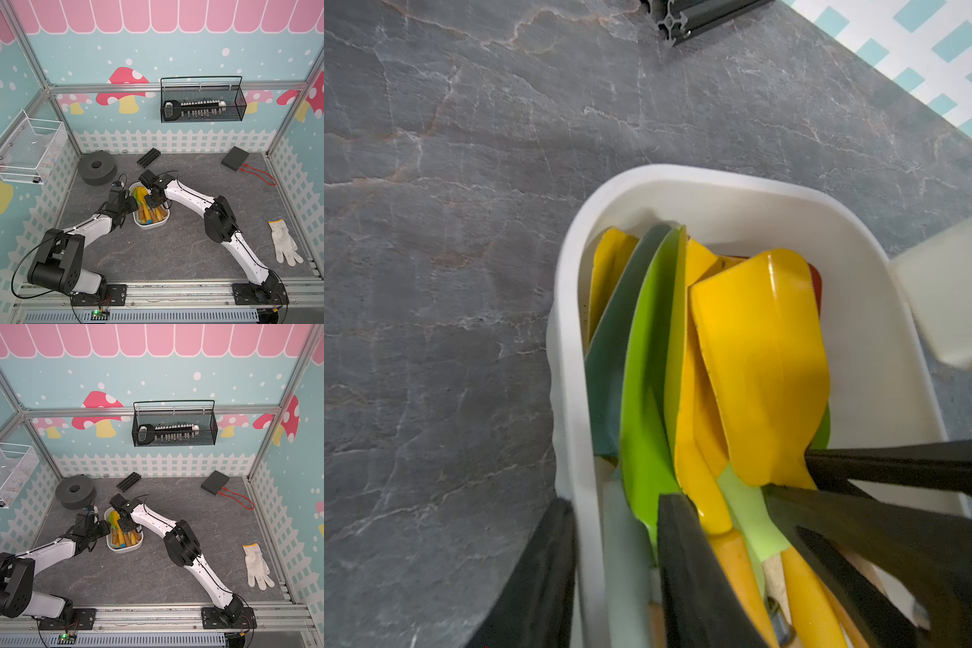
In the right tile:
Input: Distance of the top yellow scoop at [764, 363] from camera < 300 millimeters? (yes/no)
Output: yes
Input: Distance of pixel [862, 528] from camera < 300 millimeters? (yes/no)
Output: yes
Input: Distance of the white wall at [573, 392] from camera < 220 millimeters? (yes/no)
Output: yes
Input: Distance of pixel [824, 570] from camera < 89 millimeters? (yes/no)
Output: no
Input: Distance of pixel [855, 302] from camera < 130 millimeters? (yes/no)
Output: no
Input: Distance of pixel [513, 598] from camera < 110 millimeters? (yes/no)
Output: yes
